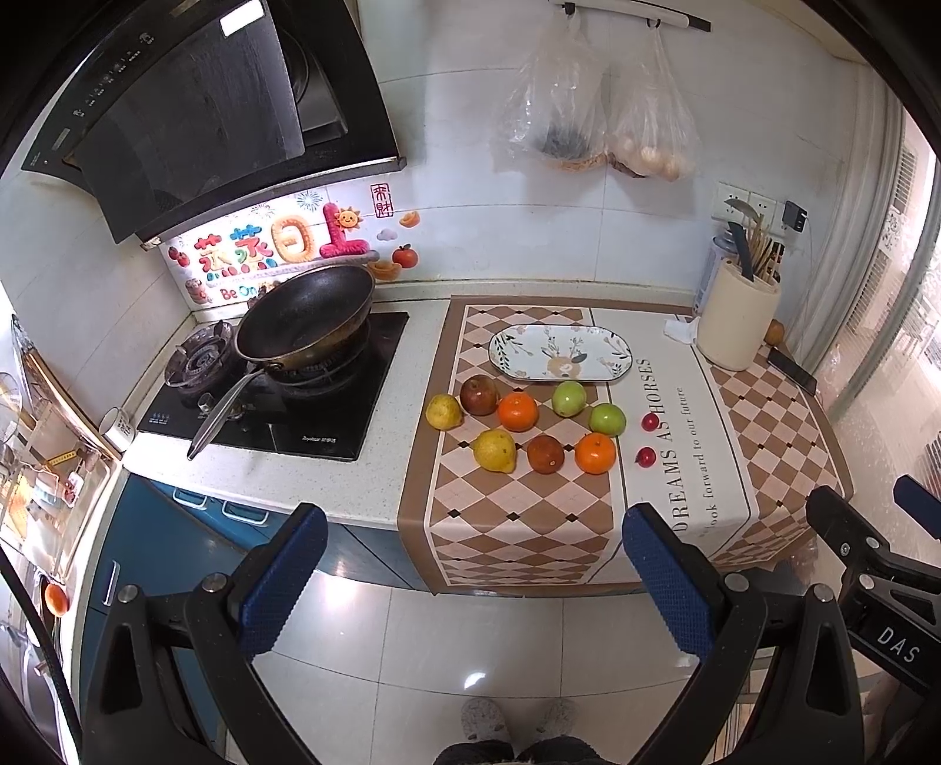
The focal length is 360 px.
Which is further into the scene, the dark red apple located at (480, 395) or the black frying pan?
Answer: The black frying pan is the farther one.
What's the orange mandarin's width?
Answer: I'd estimate 67 millimetres.
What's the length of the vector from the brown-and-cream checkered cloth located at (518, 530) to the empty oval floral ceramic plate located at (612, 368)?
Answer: Somewhere around 357 millimetres.
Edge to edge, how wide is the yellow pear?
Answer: Somewhere near 59 millimetres.
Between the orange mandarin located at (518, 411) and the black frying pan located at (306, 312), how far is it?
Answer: Best guess: 517 millimetres.
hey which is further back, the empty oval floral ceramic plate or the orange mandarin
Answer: The empty oval floral ceramic plate lies farther out.
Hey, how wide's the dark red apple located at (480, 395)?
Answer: Best guess: 64 millimetres.
